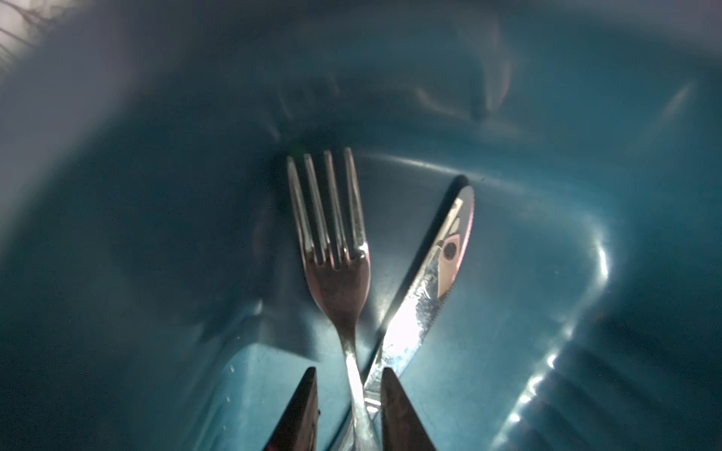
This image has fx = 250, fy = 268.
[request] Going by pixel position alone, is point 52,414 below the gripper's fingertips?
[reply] Yes.
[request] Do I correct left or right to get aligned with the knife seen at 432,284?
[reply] right
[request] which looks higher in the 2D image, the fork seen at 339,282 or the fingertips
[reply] The fork seen at 339,282.
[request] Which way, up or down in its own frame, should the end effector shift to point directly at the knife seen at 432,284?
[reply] up
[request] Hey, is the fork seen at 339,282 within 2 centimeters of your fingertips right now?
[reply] No.
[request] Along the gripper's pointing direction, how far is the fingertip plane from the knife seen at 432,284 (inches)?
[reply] 0.5
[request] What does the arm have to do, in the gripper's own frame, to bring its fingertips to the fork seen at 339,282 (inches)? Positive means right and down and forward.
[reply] [-0.1, -1.4, 0.3]
